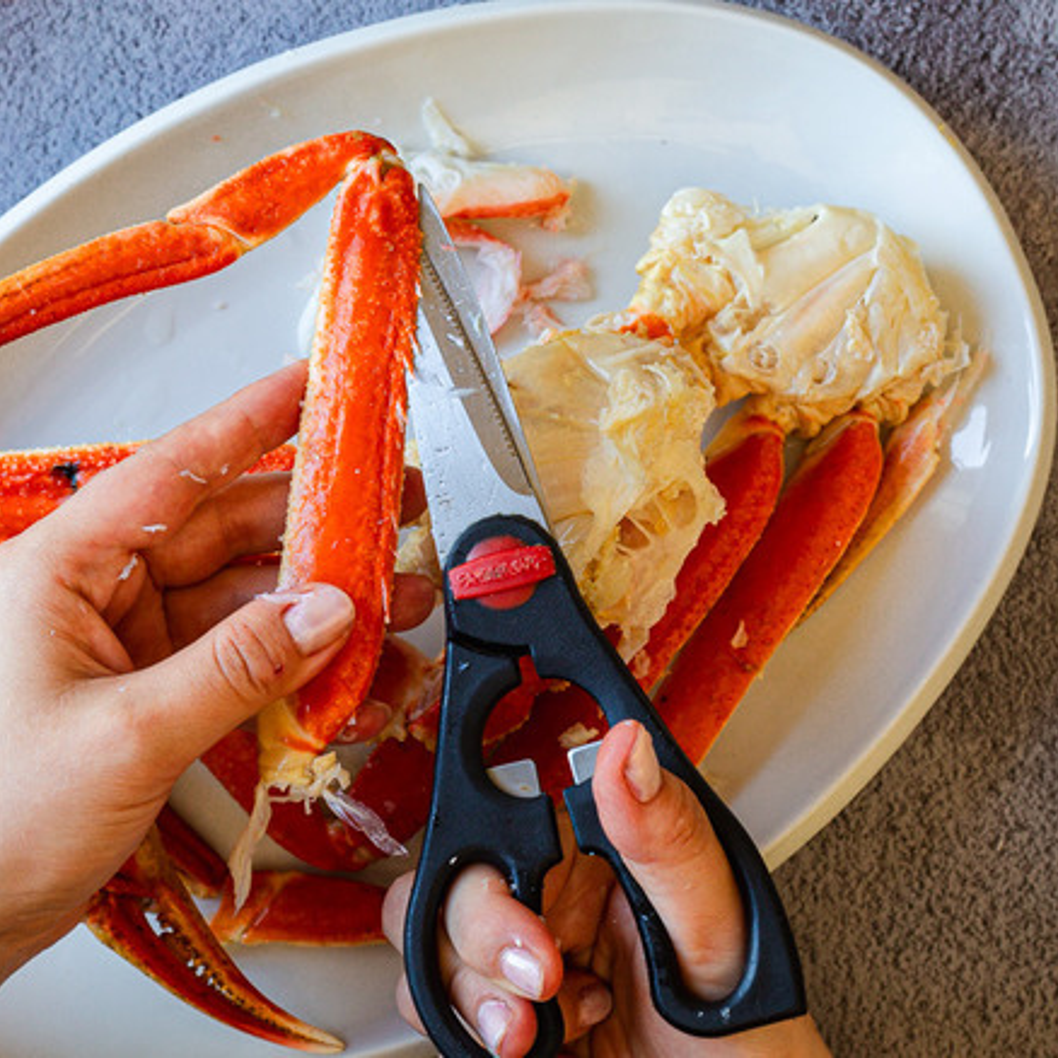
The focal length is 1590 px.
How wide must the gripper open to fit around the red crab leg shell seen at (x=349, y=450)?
2.3 centimetres
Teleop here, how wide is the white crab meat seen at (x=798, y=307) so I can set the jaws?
5.7 centimetres
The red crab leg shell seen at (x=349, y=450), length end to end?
14.0 centimetres
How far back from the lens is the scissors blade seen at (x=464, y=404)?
36.3 centimetres
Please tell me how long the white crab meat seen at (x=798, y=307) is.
8.7 centimetres
